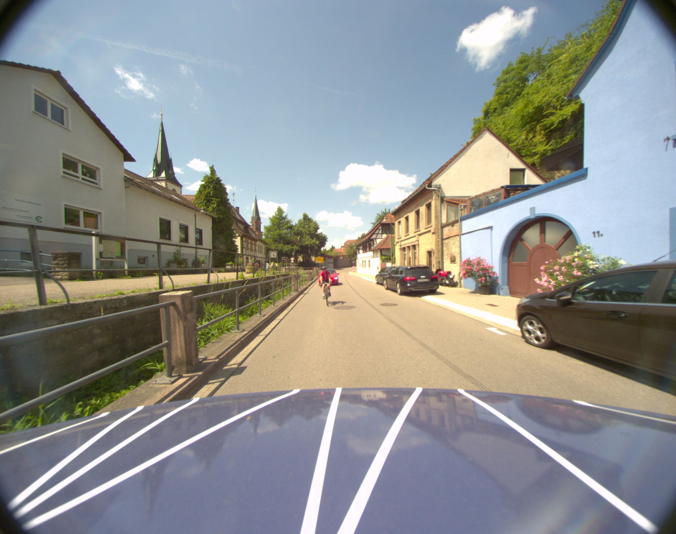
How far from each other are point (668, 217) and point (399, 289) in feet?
26.7

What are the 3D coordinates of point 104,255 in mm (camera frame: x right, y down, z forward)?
(-9249, -568, 9354)

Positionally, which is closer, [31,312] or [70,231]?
[31,312]

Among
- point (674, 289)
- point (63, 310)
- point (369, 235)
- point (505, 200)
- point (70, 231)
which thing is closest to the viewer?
point (674, 289)

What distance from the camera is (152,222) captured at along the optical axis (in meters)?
18.9

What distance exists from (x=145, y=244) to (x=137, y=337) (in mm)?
18383

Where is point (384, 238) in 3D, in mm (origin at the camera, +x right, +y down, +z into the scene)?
(6648, -4587, 35018)

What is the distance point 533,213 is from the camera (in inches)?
334

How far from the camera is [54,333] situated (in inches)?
113

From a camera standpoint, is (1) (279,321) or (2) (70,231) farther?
(2) (70,231)

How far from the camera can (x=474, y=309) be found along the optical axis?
8.09 m

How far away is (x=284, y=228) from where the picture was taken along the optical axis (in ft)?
185

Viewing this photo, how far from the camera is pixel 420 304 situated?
954 cm

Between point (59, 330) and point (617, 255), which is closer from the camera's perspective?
point (59, 330)

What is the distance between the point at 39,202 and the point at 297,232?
4713 cm

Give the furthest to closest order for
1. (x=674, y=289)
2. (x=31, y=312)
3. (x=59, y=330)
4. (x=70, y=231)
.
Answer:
(x=70, y=231)
(x=31, y=312)
(x=59, y=330)
(x=674, y=289)

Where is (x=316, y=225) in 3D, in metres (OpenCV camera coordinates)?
(-5.72, -11.26, 60.02)

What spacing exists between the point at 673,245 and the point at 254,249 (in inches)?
1653

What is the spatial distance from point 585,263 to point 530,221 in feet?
9.36

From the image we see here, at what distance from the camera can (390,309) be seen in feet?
29.6

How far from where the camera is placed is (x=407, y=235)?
21345 millimetres

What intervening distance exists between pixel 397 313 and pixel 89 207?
1809 centimetres

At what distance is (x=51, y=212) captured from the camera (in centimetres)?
1188
